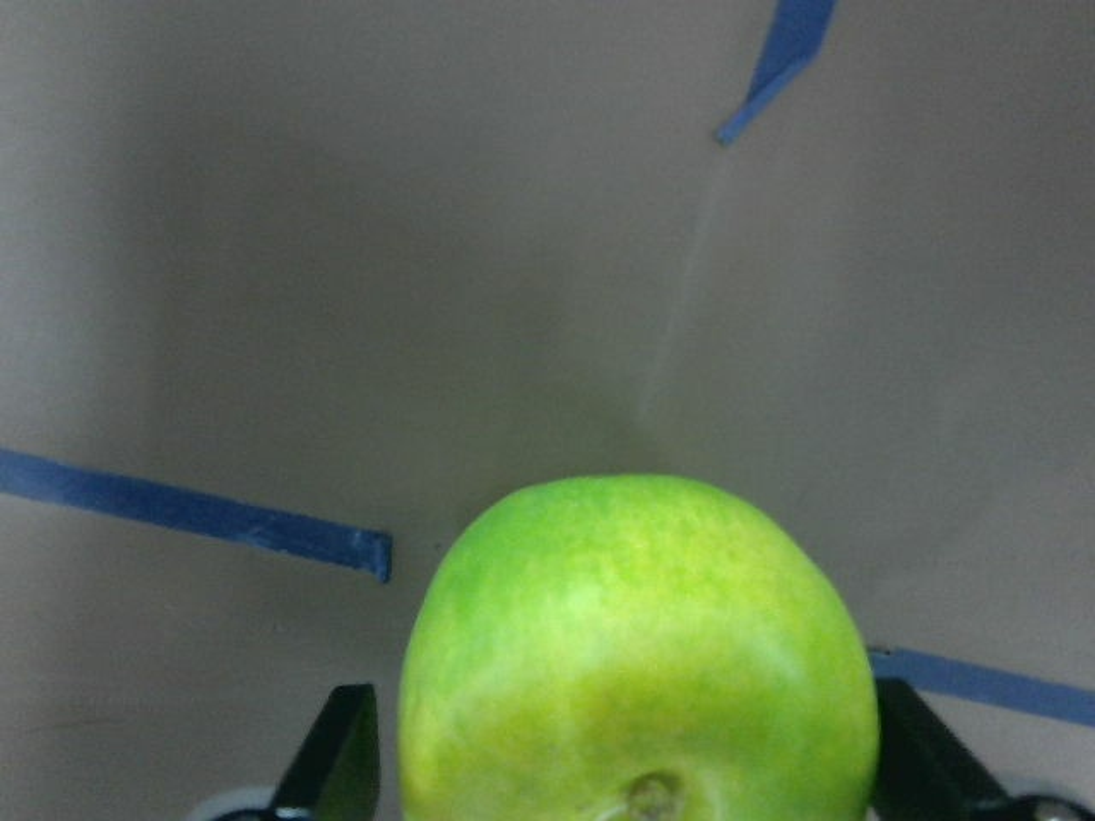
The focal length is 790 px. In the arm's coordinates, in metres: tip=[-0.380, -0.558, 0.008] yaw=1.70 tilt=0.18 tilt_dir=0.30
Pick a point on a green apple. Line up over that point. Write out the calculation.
Green apple: pixel (633, 654)
Where the gripper would land: (604, 640)
Gap right in the picture ≈ 0.000 m
Gap up in the picture ≈ 0.030 m
Picture right, in the arm's axes = (cos(yaw), sin(yaw)) = (cos(1.70), sin(1.70)) = (-0.129, 0.992)
Picture up, in the arm's axes = (-sin(yaw), cos(yaw)) = (-0.992, -0.129)
Move = gap right * picture right + gap up * picture up = 0.000 * (-0.129, 0.992) + 0.030 * (-0.992, -0.129) = (-0.030, -0.004) m
Goal = tip + move = (-0.380, -0.558) + (-0.030, -0.004) = (-0.410, -0.562) m
Length of the move = sqrt((-0.030)^2 + (-0.004)^2) = 0.030 m
Lined up before the move (within 0.02 m)? 0.030 >= 0.02, so no
